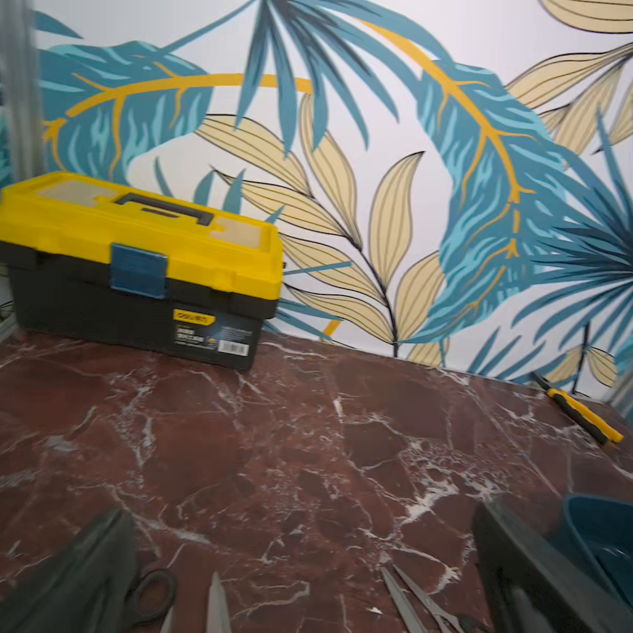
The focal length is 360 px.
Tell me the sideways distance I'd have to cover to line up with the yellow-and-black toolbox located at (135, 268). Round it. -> Probably 21 cm to the left.
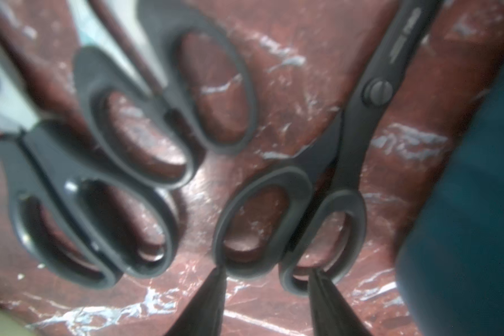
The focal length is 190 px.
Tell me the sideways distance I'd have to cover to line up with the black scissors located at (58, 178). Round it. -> Probably 8 cm to the left.
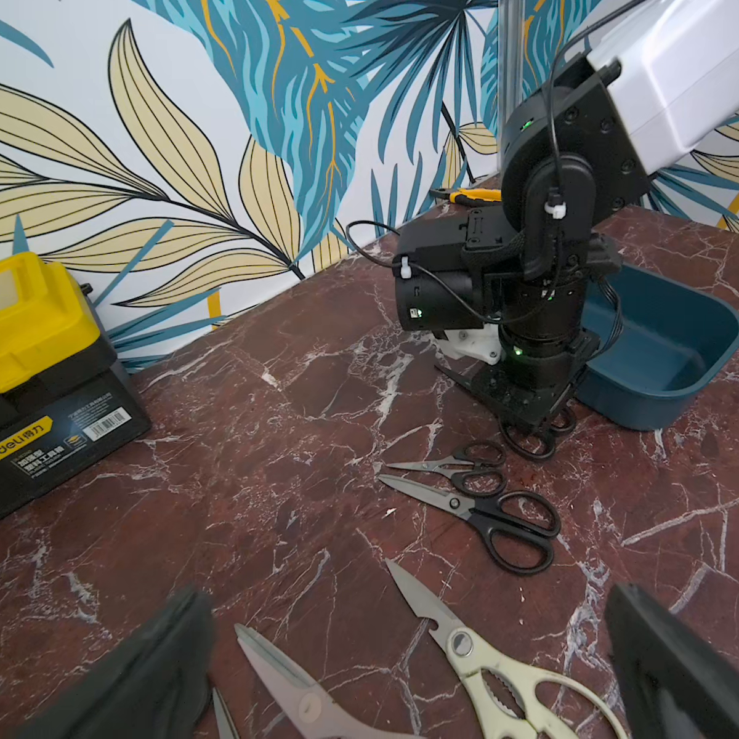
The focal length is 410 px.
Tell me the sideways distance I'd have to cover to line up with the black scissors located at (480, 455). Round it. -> Probably 7 cm to the right.
